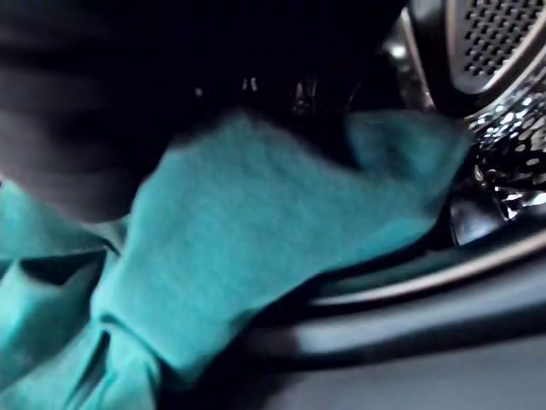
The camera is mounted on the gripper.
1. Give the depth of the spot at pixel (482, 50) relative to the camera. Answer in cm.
33.8 centimeters
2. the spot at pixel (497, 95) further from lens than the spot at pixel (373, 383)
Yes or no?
yes
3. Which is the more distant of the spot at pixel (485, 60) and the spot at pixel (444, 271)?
the spot at pixel (485, 60)
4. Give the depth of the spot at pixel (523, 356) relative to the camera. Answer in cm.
6.9 centimeters
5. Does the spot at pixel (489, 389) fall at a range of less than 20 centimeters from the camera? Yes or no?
yes
